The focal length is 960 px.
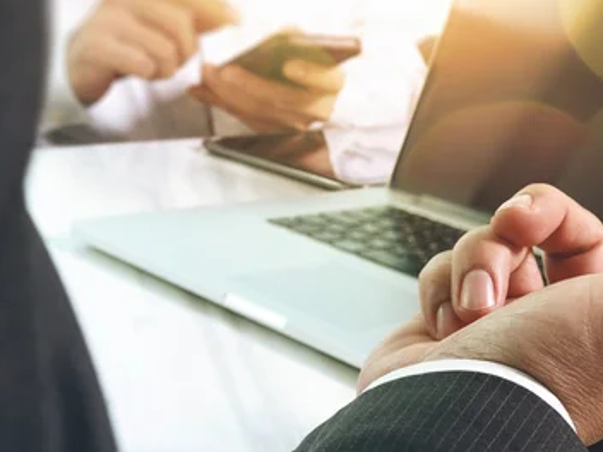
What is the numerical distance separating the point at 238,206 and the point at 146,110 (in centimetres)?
51

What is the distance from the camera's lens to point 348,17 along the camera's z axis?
1.49 m

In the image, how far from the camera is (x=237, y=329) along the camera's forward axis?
0.57m

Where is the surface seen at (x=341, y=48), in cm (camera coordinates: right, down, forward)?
(5, -23, 123)

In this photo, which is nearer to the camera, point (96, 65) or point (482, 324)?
point (482, 324)

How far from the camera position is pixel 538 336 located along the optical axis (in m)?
0.35

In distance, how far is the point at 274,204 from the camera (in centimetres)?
80

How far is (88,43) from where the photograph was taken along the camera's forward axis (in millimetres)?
1080

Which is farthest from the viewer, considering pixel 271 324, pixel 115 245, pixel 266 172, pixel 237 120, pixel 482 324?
pixel 237 120

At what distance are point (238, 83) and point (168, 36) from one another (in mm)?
152

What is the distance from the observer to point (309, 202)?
82cm

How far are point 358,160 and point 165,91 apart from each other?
36 centimetres

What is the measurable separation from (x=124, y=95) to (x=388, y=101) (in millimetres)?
333

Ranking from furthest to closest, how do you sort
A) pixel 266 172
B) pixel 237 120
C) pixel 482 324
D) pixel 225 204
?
pixel 237 120 → pixel 266 172 → pixel 225 204 → pixel 482 324

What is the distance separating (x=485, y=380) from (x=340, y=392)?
0.57ft

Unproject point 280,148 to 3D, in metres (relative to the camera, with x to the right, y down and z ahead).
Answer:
(-0.02, -0.08, 1.05)

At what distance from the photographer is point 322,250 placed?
26.4 inches

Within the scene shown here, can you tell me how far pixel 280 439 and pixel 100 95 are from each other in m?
0.81

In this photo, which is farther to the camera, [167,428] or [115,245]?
[115,245]

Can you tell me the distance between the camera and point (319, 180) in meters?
0.95

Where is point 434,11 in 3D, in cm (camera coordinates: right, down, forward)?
(18, -30, 133)

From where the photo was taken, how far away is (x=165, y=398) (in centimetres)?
47

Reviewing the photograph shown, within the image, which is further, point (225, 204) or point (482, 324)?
point (225, 204)
